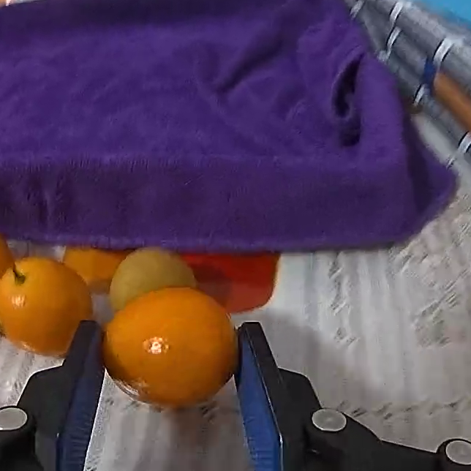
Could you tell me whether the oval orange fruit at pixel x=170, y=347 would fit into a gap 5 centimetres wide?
Yep.
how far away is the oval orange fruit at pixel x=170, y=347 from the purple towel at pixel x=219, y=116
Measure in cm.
14.4
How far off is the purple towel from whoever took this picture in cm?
21.9
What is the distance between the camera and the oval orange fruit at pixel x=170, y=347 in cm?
10.2
